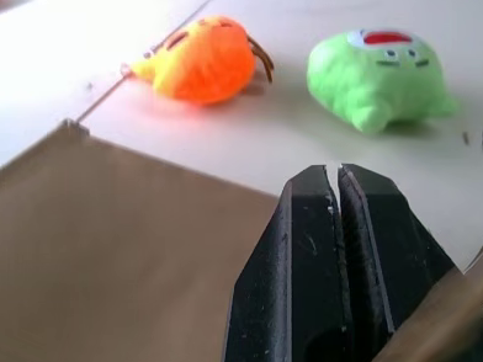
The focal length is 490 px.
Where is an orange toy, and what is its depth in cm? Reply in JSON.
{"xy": [205, 64], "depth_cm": 31.7}
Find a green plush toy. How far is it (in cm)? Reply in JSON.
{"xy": [377, 79], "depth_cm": 30.3}
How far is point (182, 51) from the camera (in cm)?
32.0
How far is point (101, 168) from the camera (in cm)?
25.8
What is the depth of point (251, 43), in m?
0.37
